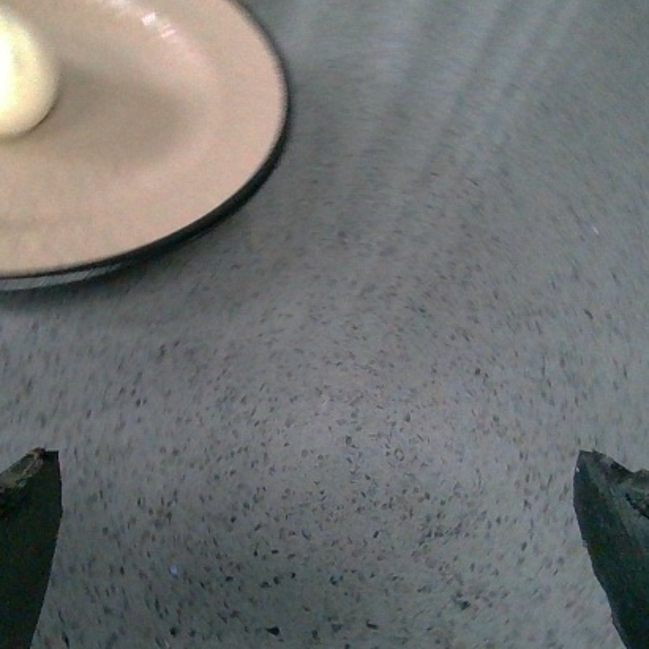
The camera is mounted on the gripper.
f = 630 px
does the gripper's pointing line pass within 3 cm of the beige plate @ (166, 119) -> No.
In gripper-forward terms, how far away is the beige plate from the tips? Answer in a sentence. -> The beige plate is 19.7 cm ahead.
